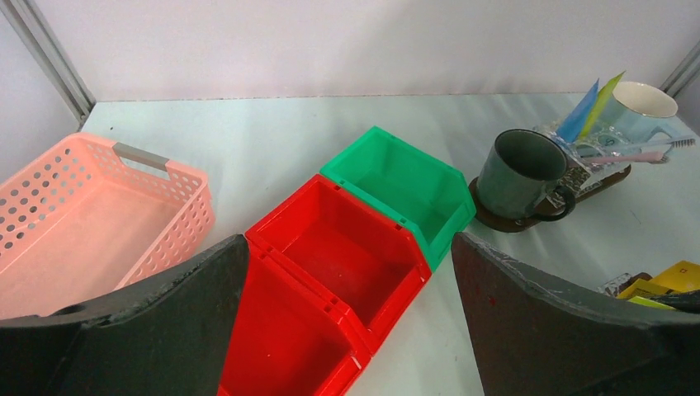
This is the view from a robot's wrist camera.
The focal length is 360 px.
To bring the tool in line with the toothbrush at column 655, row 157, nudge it right.
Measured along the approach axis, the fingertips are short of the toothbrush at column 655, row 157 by 20.8 cm.
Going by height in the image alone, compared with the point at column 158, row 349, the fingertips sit higher.
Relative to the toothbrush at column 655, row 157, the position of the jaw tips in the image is lower.
